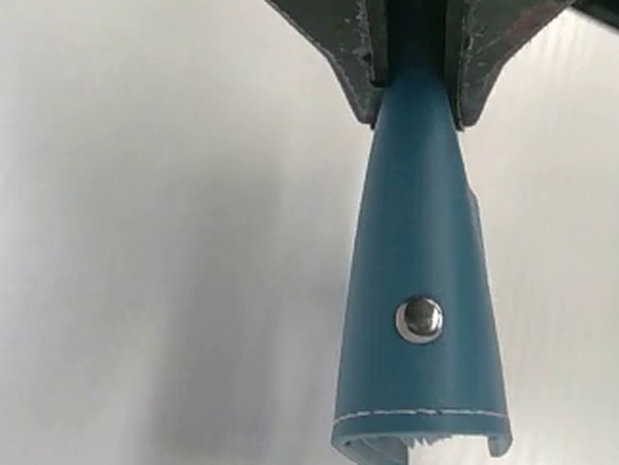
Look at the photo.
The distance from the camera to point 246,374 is 215mm.
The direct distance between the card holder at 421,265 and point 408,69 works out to 32mm.
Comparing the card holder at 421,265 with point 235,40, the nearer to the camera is the card holder at 421,265.
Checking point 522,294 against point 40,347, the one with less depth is point 40,347.
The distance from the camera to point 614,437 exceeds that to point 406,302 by 142mm.
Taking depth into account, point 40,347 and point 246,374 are 54mm apart.
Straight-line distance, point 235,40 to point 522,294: 127mm.
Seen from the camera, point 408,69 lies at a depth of 114mm.
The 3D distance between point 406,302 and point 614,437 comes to 178mm.
